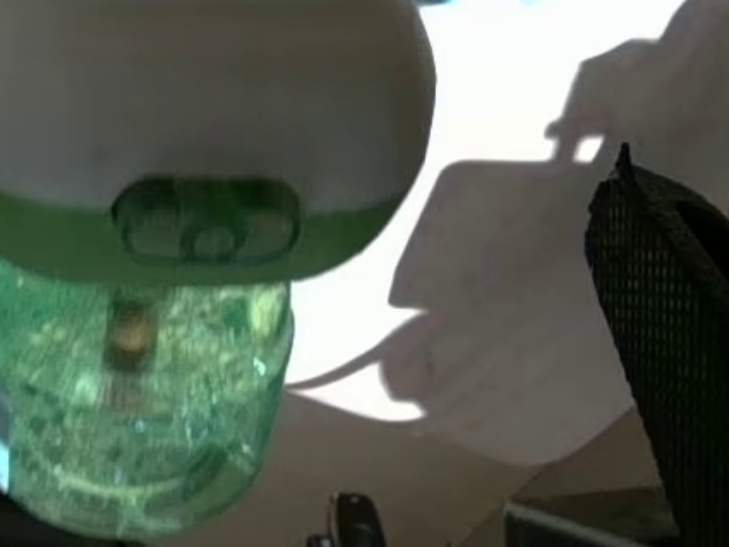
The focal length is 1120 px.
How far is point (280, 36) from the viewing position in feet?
0.35

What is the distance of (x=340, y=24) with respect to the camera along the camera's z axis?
0.11 m

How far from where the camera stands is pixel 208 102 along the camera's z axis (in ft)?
0.34

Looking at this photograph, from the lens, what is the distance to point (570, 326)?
0.32m

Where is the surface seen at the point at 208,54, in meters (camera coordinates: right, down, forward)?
(-0.015, -0.021, 0.102)

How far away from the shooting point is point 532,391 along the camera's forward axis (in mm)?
333

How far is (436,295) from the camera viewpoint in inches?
11.62

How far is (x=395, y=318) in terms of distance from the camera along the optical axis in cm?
29.7

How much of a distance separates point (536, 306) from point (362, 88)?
0.21 m

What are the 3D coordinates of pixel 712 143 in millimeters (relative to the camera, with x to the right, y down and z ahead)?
(81, -32, 288)

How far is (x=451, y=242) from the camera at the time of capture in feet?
0.93

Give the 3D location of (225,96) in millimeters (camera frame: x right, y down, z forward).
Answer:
(-13, -17, 103)

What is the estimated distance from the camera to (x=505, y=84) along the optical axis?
255mm
